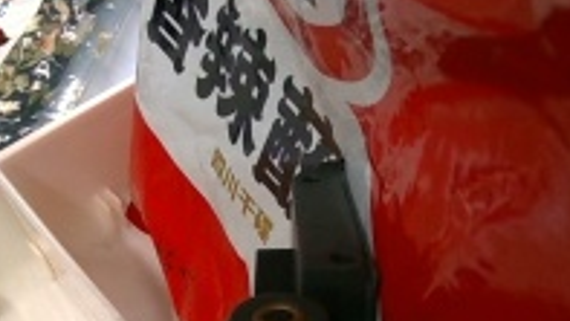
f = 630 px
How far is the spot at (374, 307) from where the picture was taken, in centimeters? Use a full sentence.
From where the picture was taken, the spot at (374, 307) is about 7.7 centimeters away.
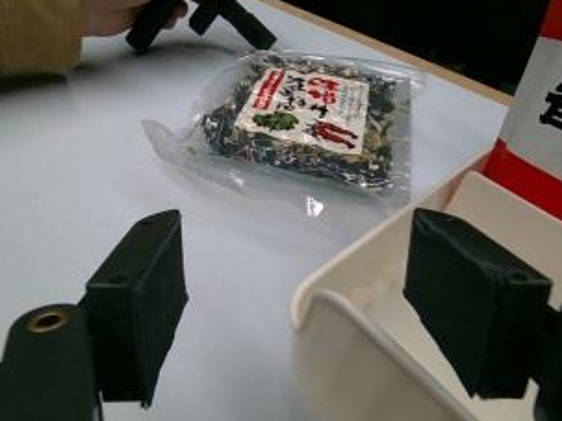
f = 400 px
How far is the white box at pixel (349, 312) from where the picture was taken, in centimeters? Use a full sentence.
From where the picture was taken, the white box at pixel (349, 312) is about 11.6 centimeters away.
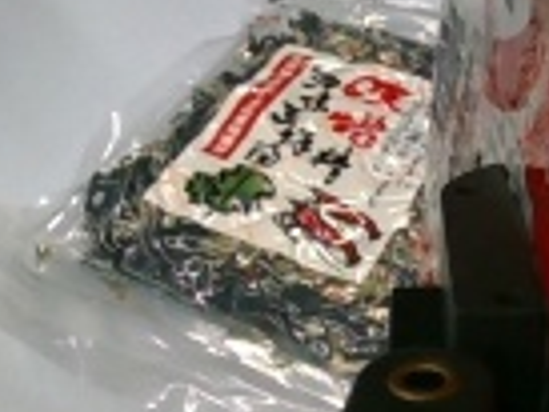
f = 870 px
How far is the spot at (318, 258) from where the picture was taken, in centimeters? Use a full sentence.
From where the picture was taken, the spot at (318, 258) is about 34.3 centimeters away.
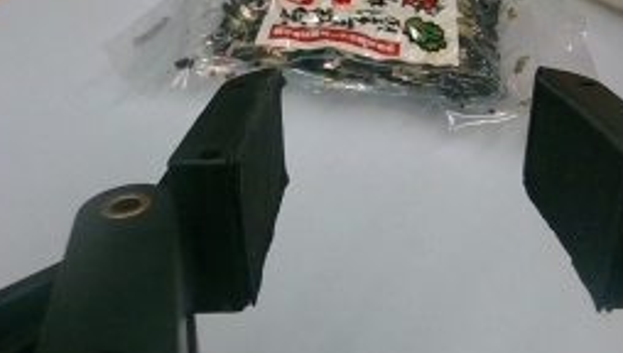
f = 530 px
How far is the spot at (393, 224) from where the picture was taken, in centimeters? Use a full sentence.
From where the picture was taken, the spot at (393, 224) is about 25.1 centimeters away.
